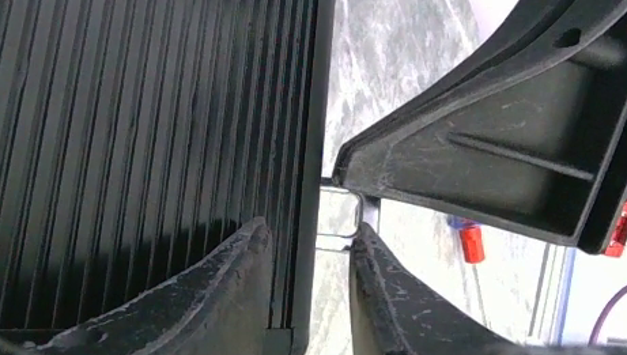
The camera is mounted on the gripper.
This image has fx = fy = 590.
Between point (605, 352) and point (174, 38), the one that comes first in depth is point (605, 352).
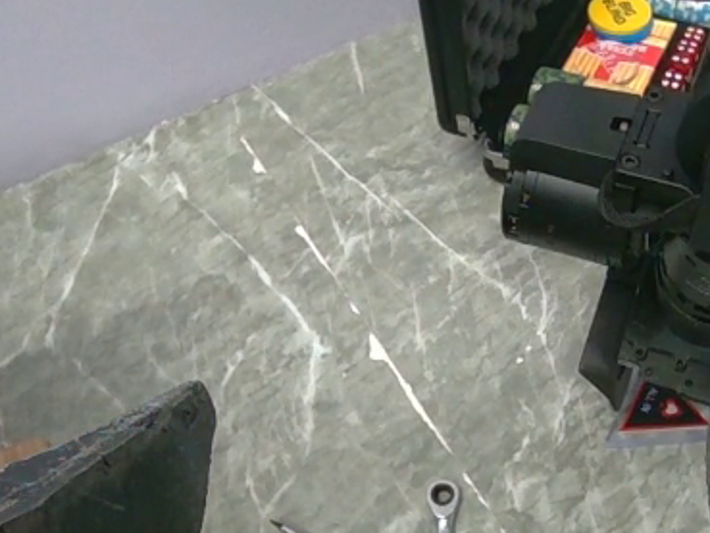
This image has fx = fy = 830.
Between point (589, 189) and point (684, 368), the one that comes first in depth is point (589, 189).
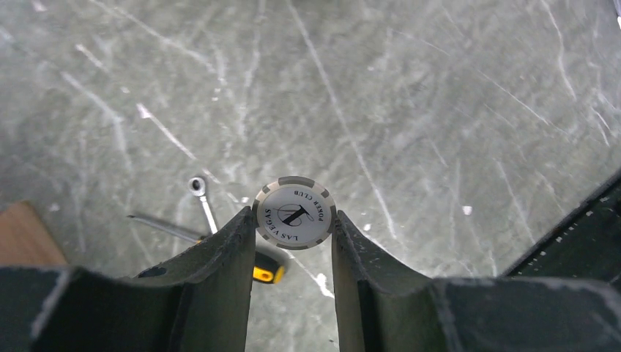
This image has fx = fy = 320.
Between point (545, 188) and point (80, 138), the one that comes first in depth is point (545, 188).
